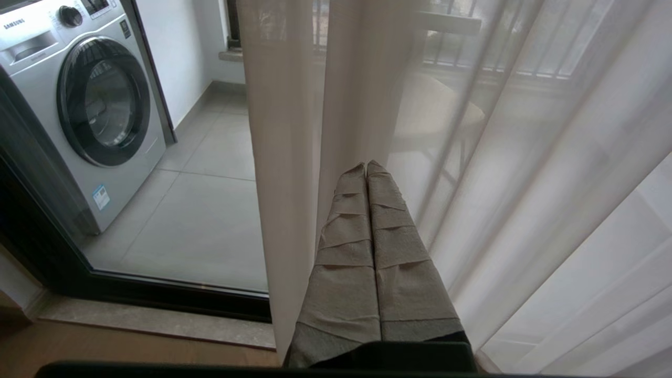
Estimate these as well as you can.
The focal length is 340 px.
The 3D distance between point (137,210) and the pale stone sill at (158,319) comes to 56.8 cm.
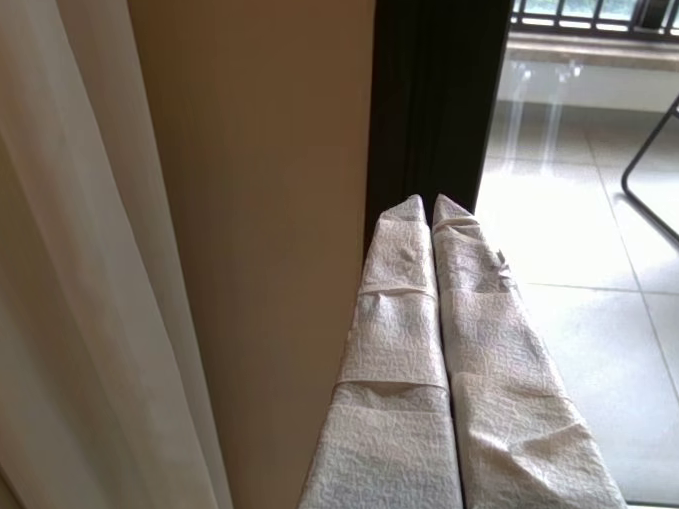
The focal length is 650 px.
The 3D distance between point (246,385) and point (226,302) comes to 12.4 cm.
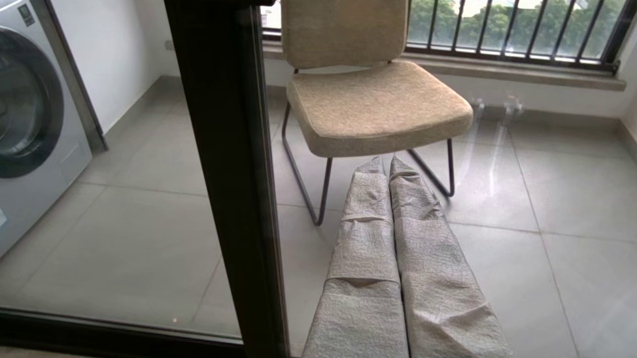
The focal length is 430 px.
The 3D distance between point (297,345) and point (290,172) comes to 78.6 cm.
